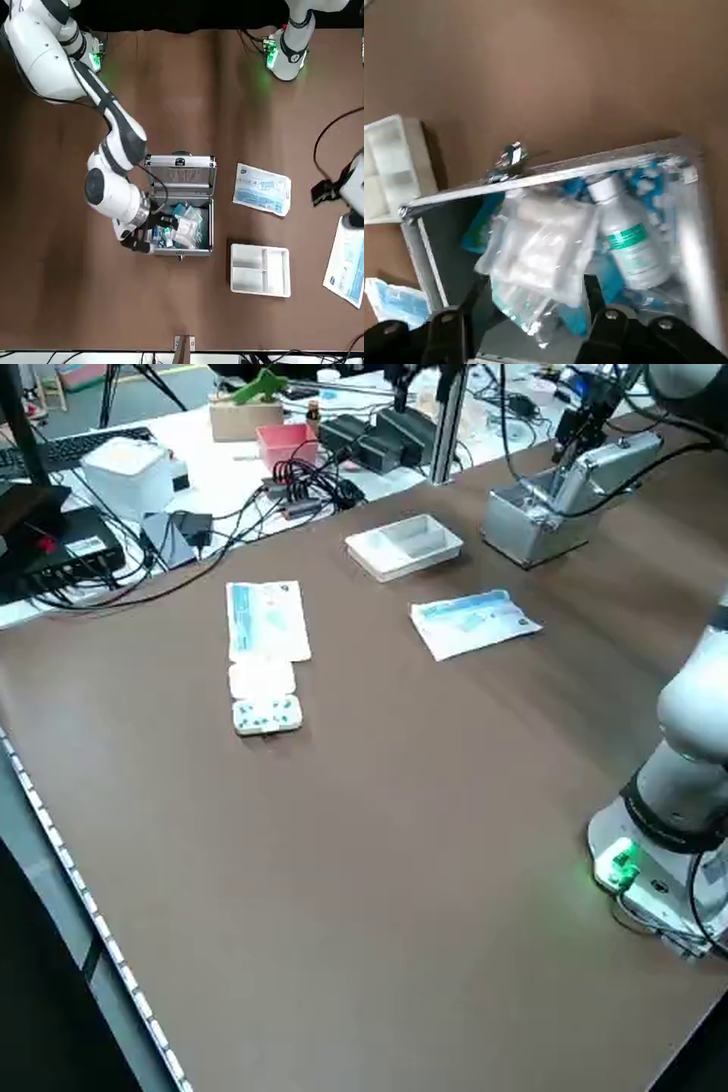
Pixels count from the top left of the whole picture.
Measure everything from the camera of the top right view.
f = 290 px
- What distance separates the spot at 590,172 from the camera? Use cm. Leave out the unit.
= 17.1
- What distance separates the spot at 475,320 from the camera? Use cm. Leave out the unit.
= 11.8
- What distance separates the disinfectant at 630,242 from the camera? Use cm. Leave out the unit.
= 23.9
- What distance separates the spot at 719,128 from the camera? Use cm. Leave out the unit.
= 24.0
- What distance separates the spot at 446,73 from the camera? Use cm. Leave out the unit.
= 37.0
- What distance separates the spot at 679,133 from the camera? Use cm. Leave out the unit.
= 25.5
